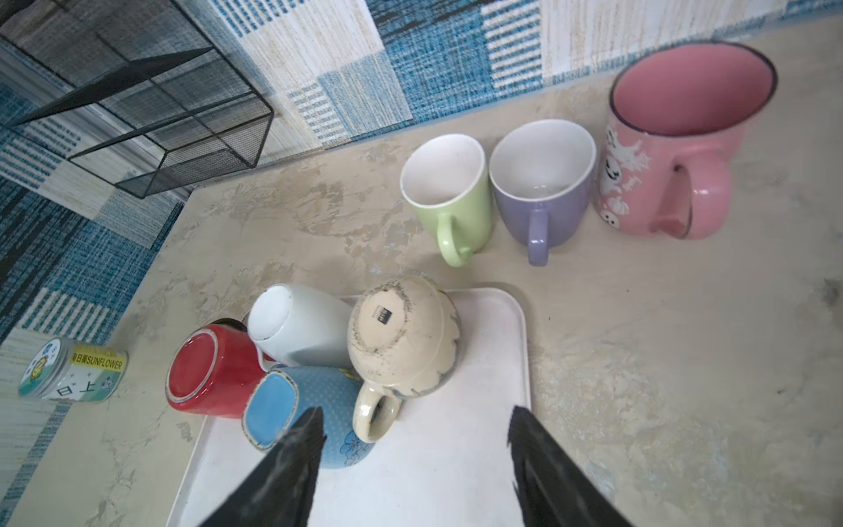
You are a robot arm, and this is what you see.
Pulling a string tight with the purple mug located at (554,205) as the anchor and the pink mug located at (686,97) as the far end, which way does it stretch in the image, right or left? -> right
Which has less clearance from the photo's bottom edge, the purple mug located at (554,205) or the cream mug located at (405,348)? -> the cream mug
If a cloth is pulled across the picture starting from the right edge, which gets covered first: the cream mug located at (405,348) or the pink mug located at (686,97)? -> the pink mug
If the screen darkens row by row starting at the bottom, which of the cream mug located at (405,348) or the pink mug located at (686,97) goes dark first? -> the cream mug
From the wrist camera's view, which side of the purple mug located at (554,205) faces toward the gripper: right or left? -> left
